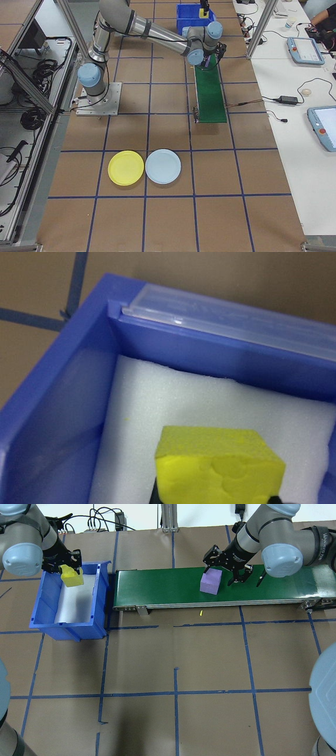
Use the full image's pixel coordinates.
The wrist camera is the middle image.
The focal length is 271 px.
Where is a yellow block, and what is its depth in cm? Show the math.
Pixel: (220, 481)
Edge pixels: (156, 479), (282, 479)
Size in pixels = 282 - 156 = 126 px
Real size ≈ 5.9 cm
Depth = focal length * real size / size in pixels = 271 * 5.9 / 126 = 12.7 cm
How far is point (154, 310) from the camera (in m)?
0.16
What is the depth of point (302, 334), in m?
0.17
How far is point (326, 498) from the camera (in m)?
0.20
